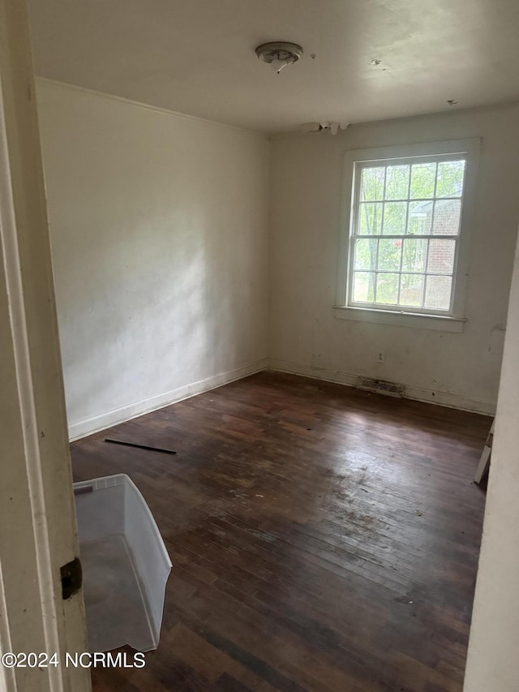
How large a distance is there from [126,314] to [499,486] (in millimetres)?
3437

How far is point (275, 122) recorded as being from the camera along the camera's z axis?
4293 millimetres

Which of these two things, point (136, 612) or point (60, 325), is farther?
point (60, 325)

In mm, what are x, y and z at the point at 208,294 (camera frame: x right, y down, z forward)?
(-507, -511, 4543)

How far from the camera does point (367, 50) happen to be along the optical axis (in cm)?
248

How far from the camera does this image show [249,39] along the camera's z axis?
235 centimetres

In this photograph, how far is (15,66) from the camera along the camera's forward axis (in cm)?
60

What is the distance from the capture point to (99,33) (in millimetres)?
2330

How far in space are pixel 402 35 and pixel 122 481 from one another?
269cm

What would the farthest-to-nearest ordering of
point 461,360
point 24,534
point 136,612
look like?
1. point 461,360
2. point 136,612
3. point 24,534

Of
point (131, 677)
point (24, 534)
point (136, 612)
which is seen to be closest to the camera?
point (24, 534)

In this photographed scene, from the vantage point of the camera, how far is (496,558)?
780 mm

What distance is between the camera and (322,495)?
2.80m

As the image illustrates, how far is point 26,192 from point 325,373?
455cm

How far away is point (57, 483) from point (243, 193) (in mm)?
4408

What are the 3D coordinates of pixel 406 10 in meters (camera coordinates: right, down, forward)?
(0.66, -1.49, 2.05)

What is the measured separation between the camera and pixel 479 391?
13.4ft

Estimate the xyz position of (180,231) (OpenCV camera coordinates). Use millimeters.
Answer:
(-709, -1025, 4137)

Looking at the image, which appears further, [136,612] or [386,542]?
[386,542]

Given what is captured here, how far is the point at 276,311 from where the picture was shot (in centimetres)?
531

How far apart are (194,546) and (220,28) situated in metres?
2.54

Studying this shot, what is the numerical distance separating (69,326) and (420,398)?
3201mm

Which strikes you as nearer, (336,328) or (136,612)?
(136,612)
